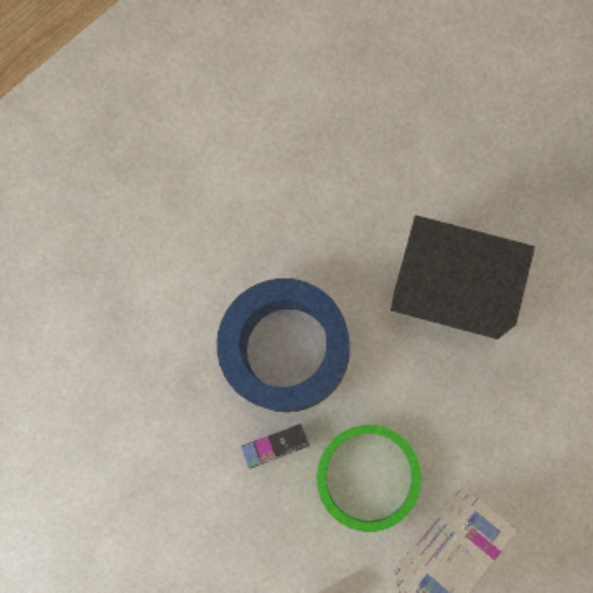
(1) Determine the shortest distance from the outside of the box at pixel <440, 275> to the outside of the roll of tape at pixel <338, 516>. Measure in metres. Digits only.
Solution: 0.105
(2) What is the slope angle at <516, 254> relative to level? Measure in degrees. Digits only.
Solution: 0
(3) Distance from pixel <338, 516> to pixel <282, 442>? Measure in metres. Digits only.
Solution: 0.080
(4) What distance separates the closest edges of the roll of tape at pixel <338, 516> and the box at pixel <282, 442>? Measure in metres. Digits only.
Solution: 0.014
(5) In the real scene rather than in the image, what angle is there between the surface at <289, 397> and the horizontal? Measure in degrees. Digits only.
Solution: 0
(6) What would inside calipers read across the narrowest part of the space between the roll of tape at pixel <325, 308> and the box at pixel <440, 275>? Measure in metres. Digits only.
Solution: 0.044
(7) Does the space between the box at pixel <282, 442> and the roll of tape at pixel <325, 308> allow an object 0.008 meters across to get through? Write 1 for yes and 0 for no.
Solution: 1
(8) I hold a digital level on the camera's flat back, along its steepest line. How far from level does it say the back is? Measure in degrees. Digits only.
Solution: 12
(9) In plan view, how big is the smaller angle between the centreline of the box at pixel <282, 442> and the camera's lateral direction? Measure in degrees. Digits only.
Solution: 20
